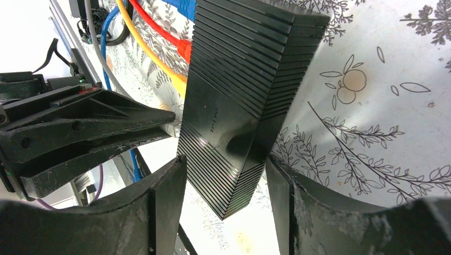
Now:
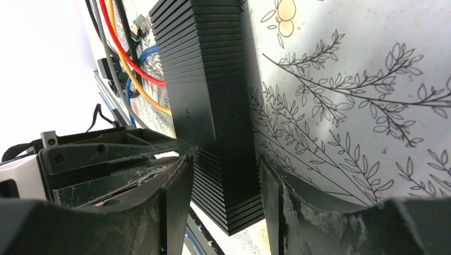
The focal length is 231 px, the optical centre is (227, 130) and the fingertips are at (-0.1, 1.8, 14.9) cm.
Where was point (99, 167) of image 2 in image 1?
[75, 144]
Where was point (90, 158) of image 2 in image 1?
[64, 137]
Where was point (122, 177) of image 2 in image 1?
[103, 154]
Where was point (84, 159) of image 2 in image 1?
[57, 139]
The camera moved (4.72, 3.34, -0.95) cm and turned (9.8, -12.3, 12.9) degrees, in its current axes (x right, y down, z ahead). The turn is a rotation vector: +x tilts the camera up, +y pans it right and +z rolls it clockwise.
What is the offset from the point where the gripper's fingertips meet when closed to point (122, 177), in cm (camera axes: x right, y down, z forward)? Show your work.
Same point in image 1: (103, 154)
Lens distortion: small
With the camera's turn undone = (103, 154) rotated by (-9.8, 12.3, -12.9) degrees = (169, 212)
Parallax in x = 169 − 122 = 47 px
Pixels from centre = 169 − 227 = -58 px
Depth = (focal length × move right − pixels from centre × move ahead) / parallax = (231 × 4.72 − (-58) × (-0.95)) / 47 = (1090.32 − 55.1) / 47 = 1035.22 / 47 = 22.0 cm
Right of the camera ≈ -10.1 cm
Down from the camera ≈ 4.6 cm
Offset = (right, down, depth) − fingertips = (-10.1, 4.6, 22.0) − (-0.1, 1.8, 14.9) = (-10.0, 2.8, 7.1) cm
Between the fingers? no
